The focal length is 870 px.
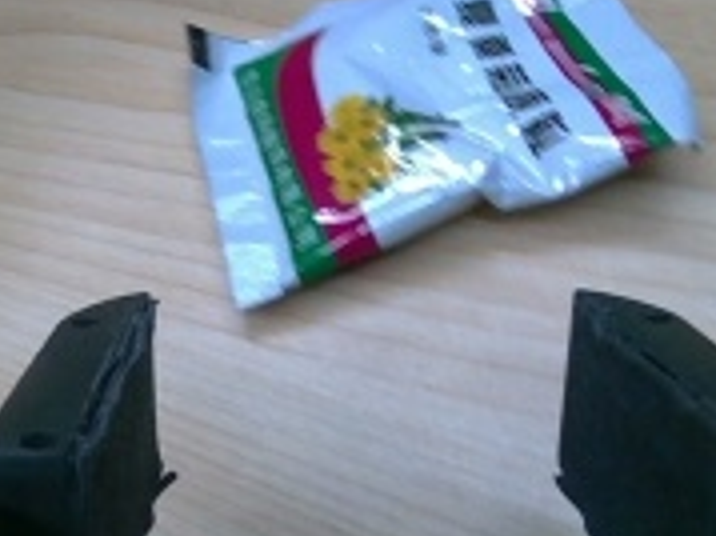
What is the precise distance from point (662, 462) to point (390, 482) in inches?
2.12

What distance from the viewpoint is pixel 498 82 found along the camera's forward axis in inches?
6.13

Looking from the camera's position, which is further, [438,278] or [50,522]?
[438,278]

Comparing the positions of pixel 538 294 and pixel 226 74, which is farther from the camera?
pixel 226 74

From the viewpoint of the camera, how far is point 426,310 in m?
0.140

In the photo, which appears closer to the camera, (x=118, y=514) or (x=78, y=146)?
(x=118, y=514)

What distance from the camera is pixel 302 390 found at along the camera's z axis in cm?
13.3

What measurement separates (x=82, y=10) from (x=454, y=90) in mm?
94

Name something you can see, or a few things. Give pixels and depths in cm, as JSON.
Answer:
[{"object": "loose tea packet", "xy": [430, 98], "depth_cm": 15.4}]

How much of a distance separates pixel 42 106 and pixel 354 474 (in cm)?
10.6

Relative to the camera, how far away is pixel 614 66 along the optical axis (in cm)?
15.3

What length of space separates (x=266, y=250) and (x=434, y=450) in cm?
4.2

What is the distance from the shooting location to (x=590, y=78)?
0.151 metres

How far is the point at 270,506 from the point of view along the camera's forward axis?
123 mm

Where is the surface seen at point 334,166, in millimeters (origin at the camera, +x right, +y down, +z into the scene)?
(-4, -17, 146)

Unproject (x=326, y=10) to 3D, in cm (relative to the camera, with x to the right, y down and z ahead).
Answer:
(-0.7, -5.3, 18.1)

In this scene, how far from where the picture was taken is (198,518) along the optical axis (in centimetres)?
12.2

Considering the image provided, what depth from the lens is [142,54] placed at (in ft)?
0.607
